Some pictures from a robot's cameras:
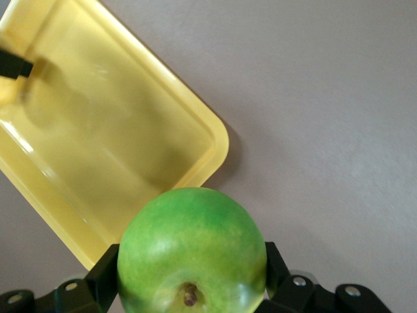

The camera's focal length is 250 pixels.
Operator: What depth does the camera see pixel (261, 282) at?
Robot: The camera is separated from pixel (261, 282) by 12.3 centimeters.
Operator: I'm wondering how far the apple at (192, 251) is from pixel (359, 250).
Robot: The direct distance between pixel (359, 250) and the apple at (192, 251) works out to 23.5 centimeters.
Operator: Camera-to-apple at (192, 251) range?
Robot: Seen from the camera, the apple at (192, 251) lies at a depth of 11.0 centimeters.
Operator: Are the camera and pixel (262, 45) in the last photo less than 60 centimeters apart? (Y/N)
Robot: Y
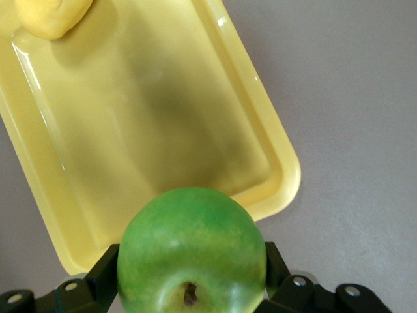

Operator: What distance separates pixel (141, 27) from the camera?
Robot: From the lens, pixel (141, 27) is about 26.5 centimeters away.
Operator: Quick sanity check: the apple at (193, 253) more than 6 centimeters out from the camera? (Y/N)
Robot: Y
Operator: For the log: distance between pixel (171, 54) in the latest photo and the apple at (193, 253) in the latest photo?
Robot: Measured point to point, pixel (171, 54) in the latest photo and the apple at (193, 253) in the latest photo are 21.2 centimeters apart.
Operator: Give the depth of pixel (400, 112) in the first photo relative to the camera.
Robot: Pixel (400, 112) in the first photo sits 24.2 centimeters from the camera.
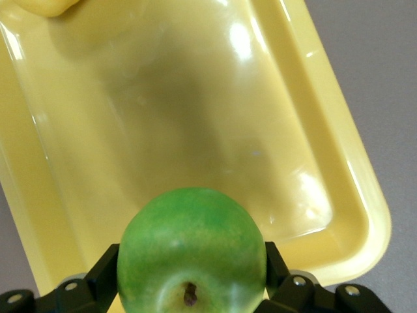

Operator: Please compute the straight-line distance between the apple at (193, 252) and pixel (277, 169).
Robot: Measured in 3D, the distance from the apple at (193, 252) to pixel (277, 169) is 9.8 centimeters.
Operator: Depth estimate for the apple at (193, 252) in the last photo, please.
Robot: The apple at (193, 252) in the last photo sits 11.1 centimeters from the camera.
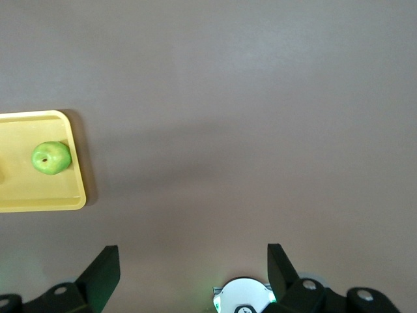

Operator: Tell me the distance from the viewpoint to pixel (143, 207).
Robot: Pixel (143, 207) sits 68.6 centimeters from the camera.
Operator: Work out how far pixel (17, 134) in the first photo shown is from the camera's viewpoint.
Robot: From the lens, pixel (17, 134) in the first photo shown is about 37.4 centimeters away.
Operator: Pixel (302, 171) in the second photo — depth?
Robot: Pixel (302, 171) in the second photo has a depth from the camera of 23.2 centimeters.
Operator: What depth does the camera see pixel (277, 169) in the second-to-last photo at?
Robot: The distance between the lens and pixel (277, 169) in the second-to-last photo is 18.4 centimeters.
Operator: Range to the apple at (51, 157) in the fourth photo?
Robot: The apple at (51, 157) in the fourth photo is at a depth of 59.1 centimeters.
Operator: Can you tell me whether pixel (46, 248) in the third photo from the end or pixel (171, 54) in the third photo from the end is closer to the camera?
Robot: Of pixel (46, 248) in the third photo from the end and pixel (171, 54) in the third photo from the end, the lower depth value goes to pixel (171, 54) in the third photo from the end.
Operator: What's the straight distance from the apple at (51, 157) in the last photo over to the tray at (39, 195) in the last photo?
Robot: In the real scene, the apple at (51, 157) in the last photo and the tray at (39, 195) in the last photo are separated by 18.1 centimeters, point to point.
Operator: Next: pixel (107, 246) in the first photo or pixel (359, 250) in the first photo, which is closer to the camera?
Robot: Out of pixel (107, 246) in the first photo and pixel (359, 250) in the first photo, closest to the camera is pixel (359, 250) in the first photo.
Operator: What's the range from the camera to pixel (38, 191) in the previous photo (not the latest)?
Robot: The distance between the camera and pixel (38, 191) in the previous photo (not the latest) comes out to 21.8 centimeters.
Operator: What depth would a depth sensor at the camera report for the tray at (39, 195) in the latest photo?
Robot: Looking through the camera, the tray at (39, 195) in the latest photo is about 69.8 centimeters away.
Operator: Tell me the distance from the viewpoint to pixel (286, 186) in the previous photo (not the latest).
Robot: Pixel (286, 186) in the previous photo (not the latest) appears at a camera distance of 18.2 centimeters.
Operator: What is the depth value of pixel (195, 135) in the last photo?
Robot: Looking through the camera, pixel (195, 135) in the last photo is about 61.8 centimeters away.
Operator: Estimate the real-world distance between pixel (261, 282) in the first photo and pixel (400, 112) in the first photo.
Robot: The straight-line distance between pixel (261, 282) in the first photo and pixel (400, 112) in the first photo is 22.5 centimeters.
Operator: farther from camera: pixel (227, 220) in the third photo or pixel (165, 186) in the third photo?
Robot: In terms of distance to the camera, between pixel (227, 220) in the third photo and pixel (165, 186) in the third photo the larger belongs to pixel (165, 186) in the third photo.
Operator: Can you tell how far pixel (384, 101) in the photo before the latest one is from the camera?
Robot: As far as I can tell, pixel (384, 101) in the photo before the latest one is 16.8 centimeters from the camera.
